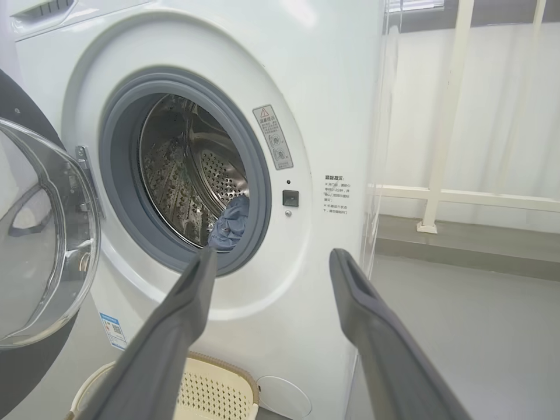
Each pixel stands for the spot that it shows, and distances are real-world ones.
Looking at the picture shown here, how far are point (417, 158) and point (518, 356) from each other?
2.484 feet

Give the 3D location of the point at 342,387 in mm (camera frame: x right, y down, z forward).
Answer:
(100, 286, 447)

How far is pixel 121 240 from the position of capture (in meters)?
0.55

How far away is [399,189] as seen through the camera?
1197 mm

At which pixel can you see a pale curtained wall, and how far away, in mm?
[521, 99], 1024 mm

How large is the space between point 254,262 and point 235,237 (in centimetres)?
13.0

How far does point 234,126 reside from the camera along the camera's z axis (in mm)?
382

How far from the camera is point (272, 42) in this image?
0.32m

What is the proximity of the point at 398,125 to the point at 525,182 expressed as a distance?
0.51 meters

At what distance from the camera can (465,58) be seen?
105.9 centimetres

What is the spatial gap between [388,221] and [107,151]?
44.55 inches

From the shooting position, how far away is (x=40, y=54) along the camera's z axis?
0.46m

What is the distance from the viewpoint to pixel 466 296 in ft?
3.05

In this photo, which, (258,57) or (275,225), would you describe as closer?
(258,57)

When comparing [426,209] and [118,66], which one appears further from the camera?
[426,209]

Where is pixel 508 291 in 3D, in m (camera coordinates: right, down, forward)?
(0.747, 0.269, 0.945)

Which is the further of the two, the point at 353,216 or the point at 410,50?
the point at 410,50

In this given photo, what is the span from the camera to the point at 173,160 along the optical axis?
795 mm
